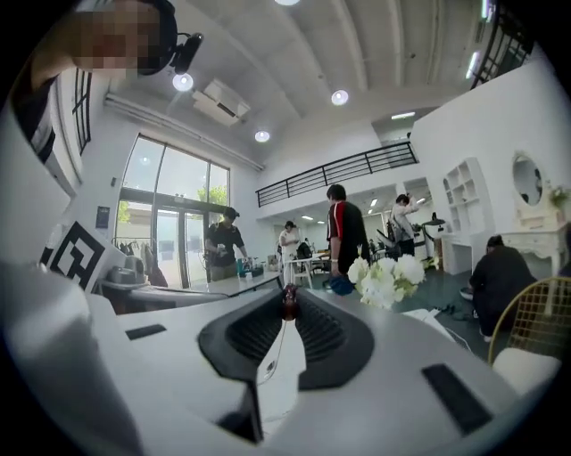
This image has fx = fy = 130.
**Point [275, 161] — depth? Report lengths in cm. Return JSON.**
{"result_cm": 561.4}

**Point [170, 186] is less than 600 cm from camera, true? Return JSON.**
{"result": true}

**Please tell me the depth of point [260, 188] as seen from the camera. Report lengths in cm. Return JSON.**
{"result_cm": 596.3}

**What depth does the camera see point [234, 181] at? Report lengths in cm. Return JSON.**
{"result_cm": 494.2}

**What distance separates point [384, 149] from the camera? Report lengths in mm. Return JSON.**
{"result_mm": 3411}

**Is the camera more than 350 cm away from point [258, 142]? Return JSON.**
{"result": true}

